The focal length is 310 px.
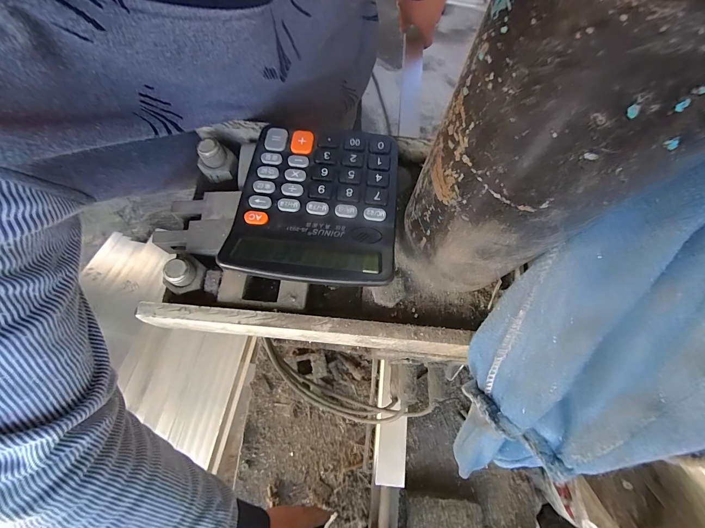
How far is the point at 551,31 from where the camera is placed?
0.08 m

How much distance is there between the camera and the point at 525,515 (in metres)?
0.48

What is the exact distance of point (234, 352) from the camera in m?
0.96

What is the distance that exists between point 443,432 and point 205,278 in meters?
0.46

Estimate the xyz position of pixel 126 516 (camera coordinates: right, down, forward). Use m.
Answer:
(-0.192, 0.214, 0.266)

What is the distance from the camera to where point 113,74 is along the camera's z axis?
7.18 inches

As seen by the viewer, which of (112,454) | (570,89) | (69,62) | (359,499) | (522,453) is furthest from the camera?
(359,499)

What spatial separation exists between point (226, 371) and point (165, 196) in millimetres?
869

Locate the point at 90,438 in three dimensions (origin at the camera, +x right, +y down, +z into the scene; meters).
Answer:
(-0.205, 0.136, 0.245)

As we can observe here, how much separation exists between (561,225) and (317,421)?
1.615 feet

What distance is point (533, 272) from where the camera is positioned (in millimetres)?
186

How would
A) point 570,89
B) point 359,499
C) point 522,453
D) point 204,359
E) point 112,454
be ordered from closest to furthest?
1. point 570,89
2. point 522,453
3. point 112,454
4. point 359,499
5. point 204,359

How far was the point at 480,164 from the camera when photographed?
0.402 feet

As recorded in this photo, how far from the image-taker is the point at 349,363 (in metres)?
0.54

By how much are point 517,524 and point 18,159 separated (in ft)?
2.23

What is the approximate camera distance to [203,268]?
0.799 feet

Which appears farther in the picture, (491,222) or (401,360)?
(401,360)

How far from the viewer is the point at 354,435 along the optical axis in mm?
503

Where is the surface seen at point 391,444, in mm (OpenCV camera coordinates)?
(55, 256, 444)

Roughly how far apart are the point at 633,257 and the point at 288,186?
0.702ft

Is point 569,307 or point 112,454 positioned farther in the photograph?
point 112,454

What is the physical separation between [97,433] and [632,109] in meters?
0.37

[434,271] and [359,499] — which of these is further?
[359,499]
